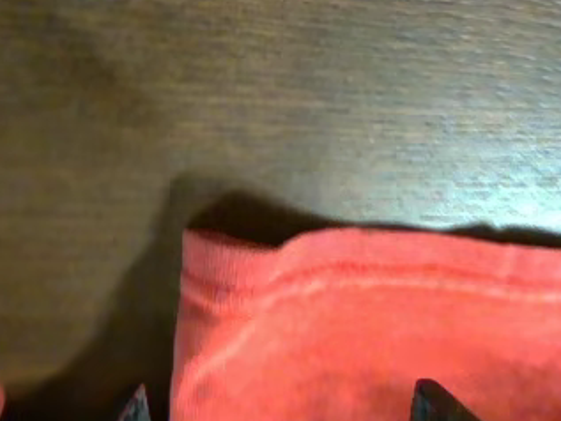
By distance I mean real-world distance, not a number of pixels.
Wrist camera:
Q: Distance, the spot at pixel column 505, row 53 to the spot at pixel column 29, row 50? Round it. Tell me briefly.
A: Around 10 cm, point to point.
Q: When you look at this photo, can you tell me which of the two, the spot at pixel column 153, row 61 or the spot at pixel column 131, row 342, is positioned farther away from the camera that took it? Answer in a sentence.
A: The spot at pixel column 131, row 342 is the farther one.
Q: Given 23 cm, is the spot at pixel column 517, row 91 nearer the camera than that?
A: Yes.
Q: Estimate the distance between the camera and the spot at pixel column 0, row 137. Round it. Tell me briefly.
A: About 12 cm.
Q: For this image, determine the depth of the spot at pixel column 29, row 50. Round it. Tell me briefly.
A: Roughly 11 cm.
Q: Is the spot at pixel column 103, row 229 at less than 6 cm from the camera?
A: No.
